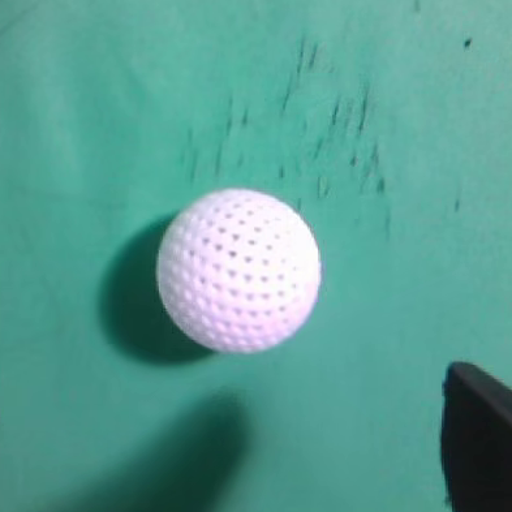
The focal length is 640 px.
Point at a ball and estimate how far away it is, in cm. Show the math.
Position in the image: (240, 269)
Opposite edges: (156, 270), (319, 270)
Size in the image = 319 - 156 = 163 px
Real size: about 3.9 cm
Distance = focal length * real size / size in the image = 640 * 3.9 / 163 = 15.3 cm
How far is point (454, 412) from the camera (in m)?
0.095
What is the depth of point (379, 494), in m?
0.188
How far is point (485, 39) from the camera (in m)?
0.176
